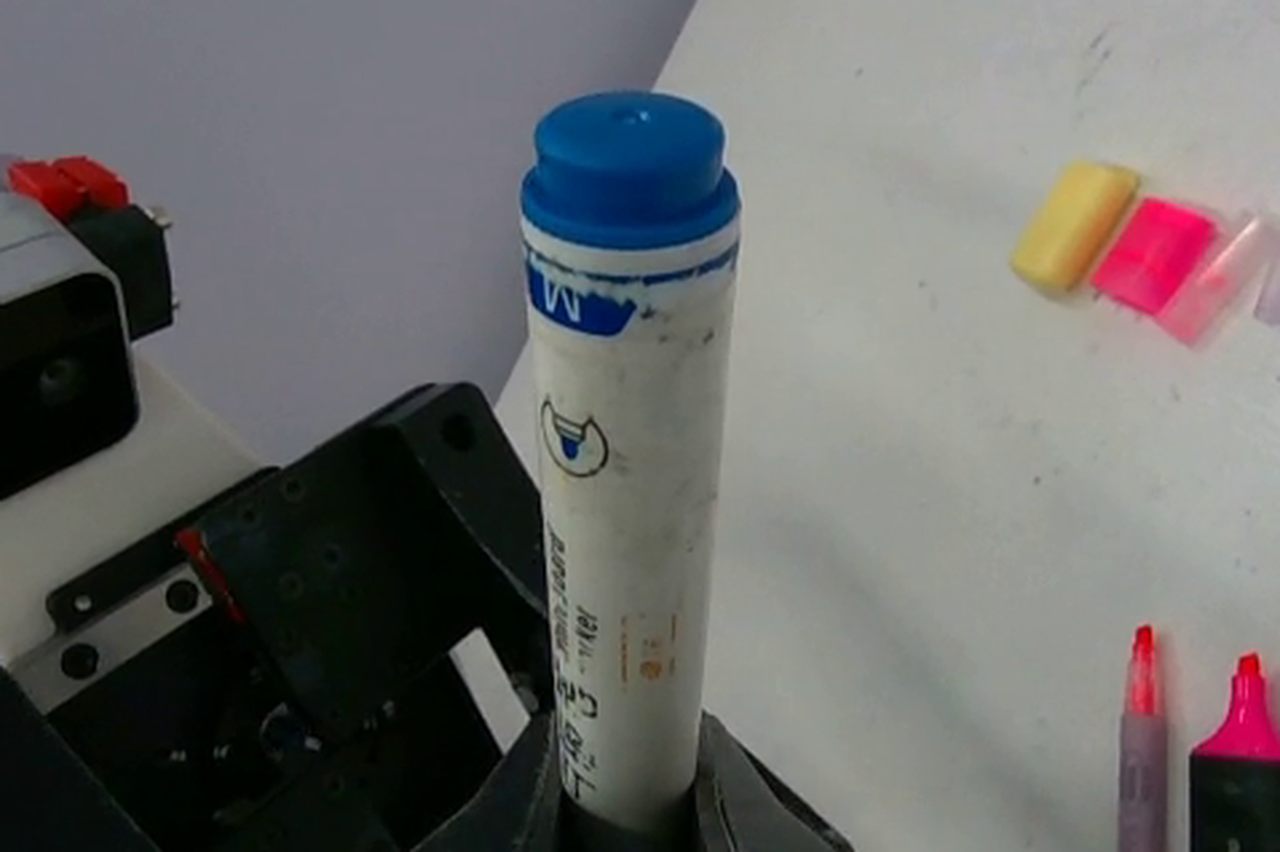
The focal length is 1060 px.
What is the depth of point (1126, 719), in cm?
29.1
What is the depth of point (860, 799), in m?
0.370
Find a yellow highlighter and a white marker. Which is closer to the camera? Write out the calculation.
Yellow highlighter: pixel (1061, 242), depth ≈ 33.6 cm
White marker: pixel (627, 188), depth ≈ 6.6 cm
Comparison: 6.6 < 33.6
Closer: white marker
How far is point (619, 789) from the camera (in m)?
0.107
